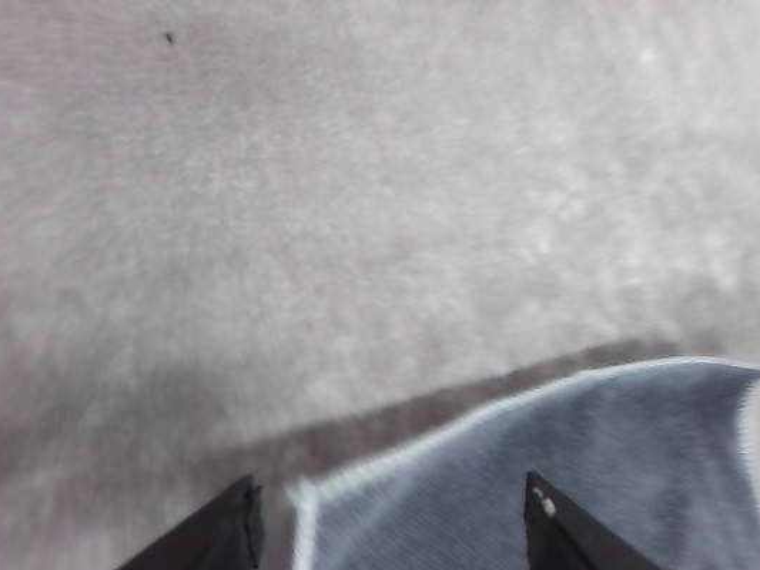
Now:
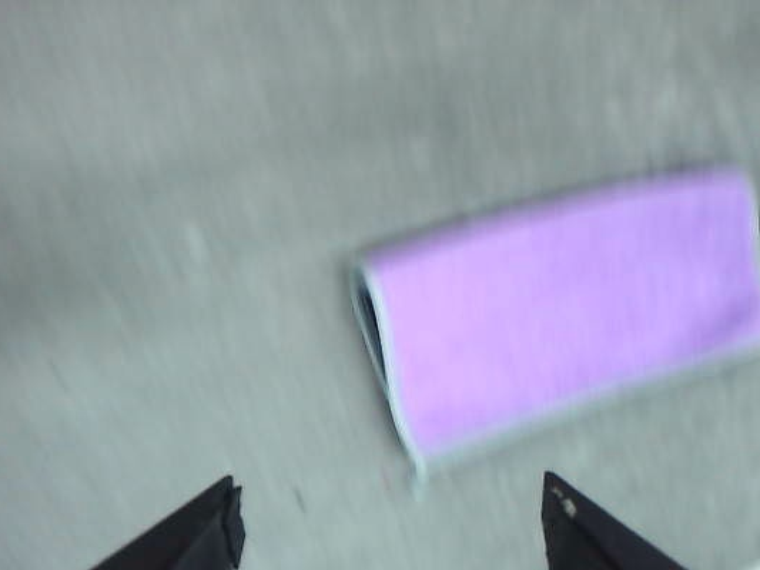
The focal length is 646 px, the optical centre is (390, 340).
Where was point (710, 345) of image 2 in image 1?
out of view
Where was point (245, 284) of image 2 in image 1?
out of view
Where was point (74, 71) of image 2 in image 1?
out of view
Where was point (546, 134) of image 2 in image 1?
out of view
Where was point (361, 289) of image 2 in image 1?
out of view
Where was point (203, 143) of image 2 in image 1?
out of view
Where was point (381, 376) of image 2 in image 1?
out of view
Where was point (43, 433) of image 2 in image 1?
out of view
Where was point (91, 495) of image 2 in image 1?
out of view
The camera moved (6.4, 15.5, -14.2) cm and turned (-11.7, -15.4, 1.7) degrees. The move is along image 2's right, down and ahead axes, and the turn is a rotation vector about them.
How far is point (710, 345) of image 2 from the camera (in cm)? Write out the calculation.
Same point in image 1: out of view, so can't triangulate
Depth by eye ≈ 38.5 cm
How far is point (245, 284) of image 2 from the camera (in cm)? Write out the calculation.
Same point in image 1: out of view, so can't triangulate
Depth by eye ≈ 31.4 cm
